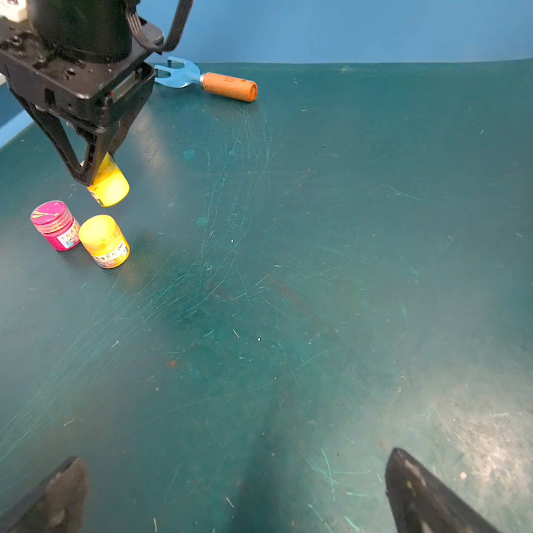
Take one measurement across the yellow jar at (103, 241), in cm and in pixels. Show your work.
Physical span ≈ 3.1 cm
Opposite edges: (88, 252), (120, 231)
Span in the image = √((120 - 88)² + (252 - 231)²) = 38 px
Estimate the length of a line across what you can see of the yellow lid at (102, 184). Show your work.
Physical span ≈ 3.0 cm
Opposite edges: (91, 193), (121, 171)
Span in the image = √((121 - 91)² + (193 - 171)²) = 37 px
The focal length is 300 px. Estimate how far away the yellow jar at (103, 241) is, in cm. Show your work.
Distance = focal length · physical span / span in the image = 300 · 3.1 / 38 = 24.5 cm
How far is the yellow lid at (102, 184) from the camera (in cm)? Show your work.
Distance = focal length · physical span / span in the image = 300 · 3.0 / 37 = 24.3 cm
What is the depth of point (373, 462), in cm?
16.6
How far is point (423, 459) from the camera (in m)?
0.163
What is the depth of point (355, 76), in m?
0.392
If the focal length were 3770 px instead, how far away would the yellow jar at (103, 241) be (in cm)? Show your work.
Distance = focal length · physical span / span in the image = 3770 · 3.1 / 38 = 307.6 cm
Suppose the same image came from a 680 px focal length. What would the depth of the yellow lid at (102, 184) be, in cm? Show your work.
Distance = focal length · physical span / span in the image = 680 · 3.0 / 37 = 55.1 cm
